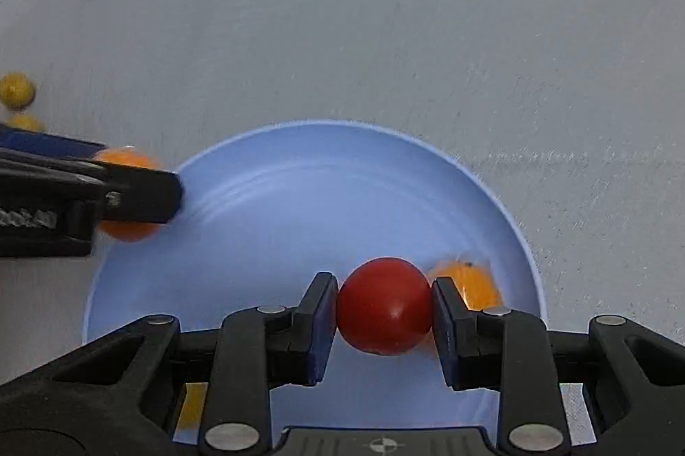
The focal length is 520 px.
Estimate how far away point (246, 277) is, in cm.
23.1
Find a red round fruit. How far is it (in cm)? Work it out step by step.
Position in the image: (384, 303)
Edges: (384, 257), (384, 355)
Span in the image = 355 − 257 = 98 px
Physical span ≈ 2.6 cm
Distance = focal length × physical span / span in the image = 520 × 2.6 / 98 = 13.8 cm
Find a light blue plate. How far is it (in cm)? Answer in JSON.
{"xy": [280, 204], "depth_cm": 24.9}
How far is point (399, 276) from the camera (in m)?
0.135
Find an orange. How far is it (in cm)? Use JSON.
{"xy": [142, 229], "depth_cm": 16.9}
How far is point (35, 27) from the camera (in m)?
0.359
